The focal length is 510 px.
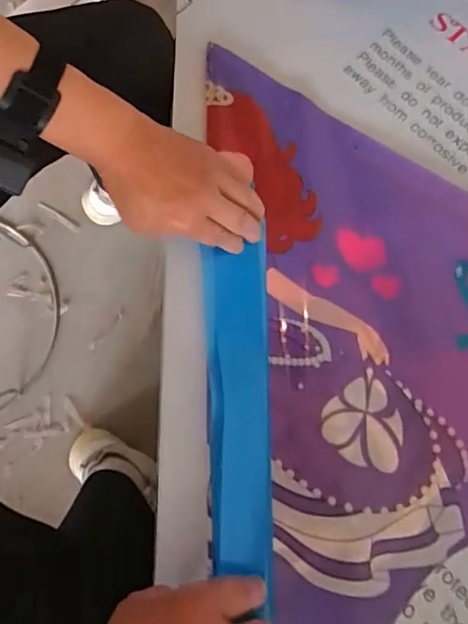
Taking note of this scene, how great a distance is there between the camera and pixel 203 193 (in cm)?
36.7

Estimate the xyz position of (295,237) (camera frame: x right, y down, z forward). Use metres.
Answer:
(0.050, -0.069, 0.445)

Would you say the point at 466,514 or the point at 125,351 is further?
the point at 125,351

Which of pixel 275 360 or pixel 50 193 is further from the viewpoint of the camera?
pixel 50 193

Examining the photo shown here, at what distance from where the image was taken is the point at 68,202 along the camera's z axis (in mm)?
833

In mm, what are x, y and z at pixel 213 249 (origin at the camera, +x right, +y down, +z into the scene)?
(-19, -58, 435)

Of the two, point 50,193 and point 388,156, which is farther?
point 50,193

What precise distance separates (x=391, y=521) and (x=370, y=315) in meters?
0.15

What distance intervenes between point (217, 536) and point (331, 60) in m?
0.41

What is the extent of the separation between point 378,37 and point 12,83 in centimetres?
35.6

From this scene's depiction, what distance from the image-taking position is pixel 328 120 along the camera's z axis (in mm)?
450

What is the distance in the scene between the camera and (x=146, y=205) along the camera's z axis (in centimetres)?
35.9

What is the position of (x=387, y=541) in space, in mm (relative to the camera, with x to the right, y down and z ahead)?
(105, 158, 449)

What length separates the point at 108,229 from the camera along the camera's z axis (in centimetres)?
84.6

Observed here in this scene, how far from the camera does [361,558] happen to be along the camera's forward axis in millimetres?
444

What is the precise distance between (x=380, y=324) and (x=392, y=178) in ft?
0.41

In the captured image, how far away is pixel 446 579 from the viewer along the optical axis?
1.497 ft

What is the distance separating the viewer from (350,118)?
0.46 meters

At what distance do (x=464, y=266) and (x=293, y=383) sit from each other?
173 mm

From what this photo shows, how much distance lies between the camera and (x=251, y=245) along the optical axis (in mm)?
437

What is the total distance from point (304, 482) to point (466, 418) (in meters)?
0.14
